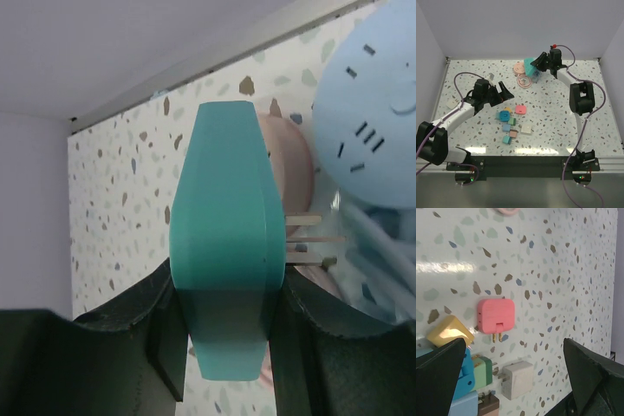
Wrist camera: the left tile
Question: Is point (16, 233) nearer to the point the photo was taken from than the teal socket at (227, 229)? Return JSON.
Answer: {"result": false}

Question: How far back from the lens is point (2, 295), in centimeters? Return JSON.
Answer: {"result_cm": 66.8}

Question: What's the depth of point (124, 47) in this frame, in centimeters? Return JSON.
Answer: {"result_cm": 33.4}

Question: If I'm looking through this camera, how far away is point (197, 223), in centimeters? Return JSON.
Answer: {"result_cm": 8.9}

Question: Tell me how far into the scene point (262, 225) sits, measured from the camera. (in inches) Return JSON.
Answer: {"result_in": 3.5}

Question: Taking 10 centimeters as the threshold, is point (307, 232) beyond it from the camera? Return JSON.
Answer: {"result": true}

